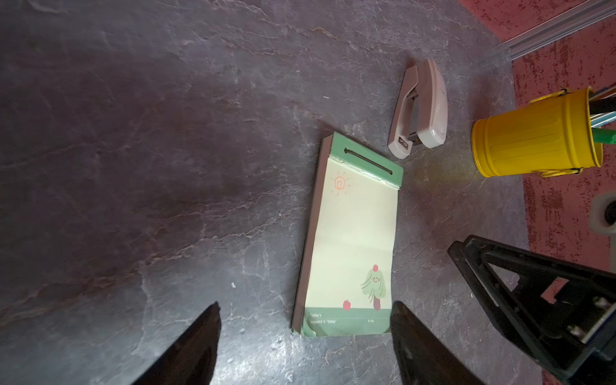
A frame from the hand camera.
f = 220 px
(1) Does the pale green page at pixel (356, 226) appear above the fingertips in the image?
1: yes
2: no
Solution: 1
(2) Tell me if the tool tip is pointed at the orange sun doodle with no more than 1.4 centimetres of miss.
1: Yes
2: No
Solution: 2
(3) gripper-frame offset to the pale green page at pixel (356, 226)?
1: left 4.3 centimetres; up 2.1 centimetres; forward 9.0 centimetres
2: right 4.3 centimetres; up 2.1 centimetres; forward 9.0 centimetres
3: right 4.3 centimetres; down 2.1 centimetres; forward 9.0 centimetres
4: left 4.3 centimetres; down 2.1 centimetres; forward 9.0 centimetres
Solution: 3
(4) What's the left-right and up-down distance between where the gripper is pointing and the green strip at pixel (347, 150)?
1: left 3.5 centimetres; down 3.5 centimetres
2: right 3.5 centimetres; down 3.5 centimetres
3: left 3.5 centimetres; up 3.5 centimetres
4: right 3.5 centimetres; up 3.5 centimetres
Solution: 4
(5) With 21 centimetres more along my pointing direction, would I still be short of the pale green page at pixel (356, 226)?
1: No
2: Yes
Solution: 1
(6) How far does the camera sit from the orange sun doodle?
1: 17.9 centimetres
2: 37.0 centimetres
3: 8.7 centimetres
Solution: 1
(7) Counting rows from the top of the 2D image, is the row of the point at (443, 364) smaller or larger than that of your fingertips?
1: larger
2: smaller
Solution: 1
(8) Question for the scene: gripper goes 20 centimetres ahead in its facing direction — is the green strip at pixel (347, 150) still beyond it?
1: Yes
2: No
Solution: 2
